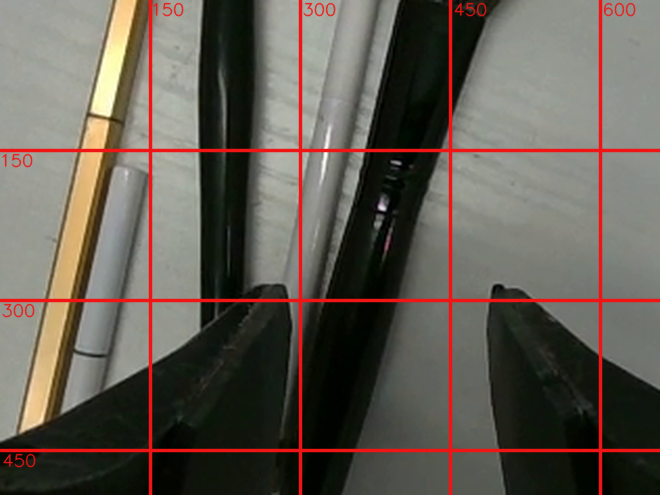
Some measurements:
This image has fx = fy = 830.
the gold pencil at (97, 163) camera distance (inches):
6.9
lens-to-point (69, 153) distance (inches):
7.1
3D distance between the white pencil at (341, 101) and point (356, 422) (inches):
2.6
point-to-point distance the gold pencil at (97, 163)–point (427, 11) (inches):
3.0
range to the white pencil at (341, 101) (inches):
6.8
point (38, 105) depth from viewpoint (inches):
7.1
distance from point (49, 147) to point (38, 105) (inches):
0.4
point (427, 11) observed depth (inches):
6.5
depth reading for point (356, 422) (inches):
6.7
